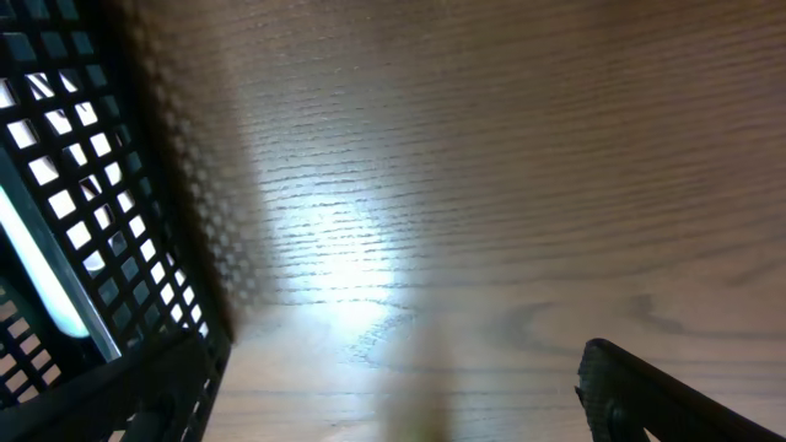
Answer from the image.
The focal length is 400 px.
What two moves in the plane perpendicular to the gripper's axis would put the TCP in line with the black basket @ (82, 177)?

Left 11.5 cm, then up 2.4 cm.

Is the black basket still farther away than 4 cm along the line the tool tip is pointing? Reply YES or NO.

YES.

